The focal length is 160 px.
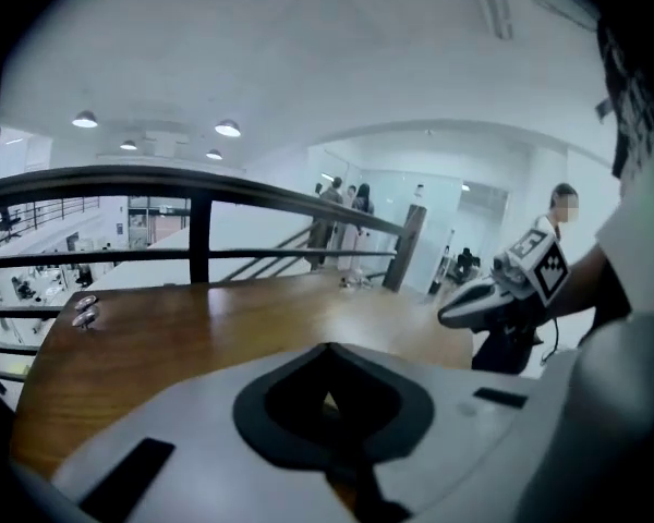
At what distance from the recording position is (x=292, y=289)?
52.6 centimetres

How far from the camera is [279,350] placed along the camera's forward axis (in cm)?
28.3

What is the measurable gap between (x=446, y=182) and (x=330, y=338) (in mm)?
3751

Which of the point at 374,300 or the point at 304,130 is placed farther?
the point at 304,130

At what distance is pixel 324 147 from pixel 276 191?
3510 mm

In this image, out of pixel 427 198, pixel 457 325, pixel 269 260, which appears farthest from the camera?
pixel 427 198

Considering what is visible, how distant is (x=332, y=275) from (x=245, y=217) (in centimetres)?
170.7

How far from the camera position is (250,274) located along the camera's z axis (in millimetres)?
2044

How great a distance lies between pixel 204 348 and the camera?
22.8 cm

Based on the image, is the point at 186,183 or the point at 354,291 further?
the point at 354,291

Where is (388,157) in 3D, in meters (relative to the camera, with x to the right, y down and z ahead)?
(1.441, -2.427, 3.350)

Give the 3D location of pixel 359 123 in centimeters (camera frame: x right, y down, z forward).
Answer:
(45.2, -190.1, 186.3)

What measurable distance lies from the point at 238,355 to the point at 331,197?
2.636 m

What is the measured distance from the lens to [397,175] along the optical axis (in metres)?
3.402

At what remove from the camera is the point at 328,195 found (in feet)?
8.454

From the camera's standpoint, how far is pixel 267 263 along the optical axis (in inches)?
86.85

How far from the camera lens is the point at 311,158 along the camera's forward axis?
3.131 metres

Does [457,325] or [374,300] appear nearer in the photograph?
[457,325]

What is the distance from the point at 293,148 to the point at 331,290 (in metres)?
3.837

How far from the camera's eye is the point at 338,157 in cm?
357.8

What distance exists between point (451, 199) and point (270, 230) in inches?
131.00

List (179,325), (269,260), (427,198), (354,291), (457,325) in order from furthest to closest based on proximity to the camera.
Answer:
1. (427,198)
2. (269,260)
3. (354,291)
4. (179,325)
5. (457,325)

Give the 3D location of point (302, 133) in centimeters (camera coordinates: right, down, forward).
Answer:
(-45.7, -246.8, 268.0)
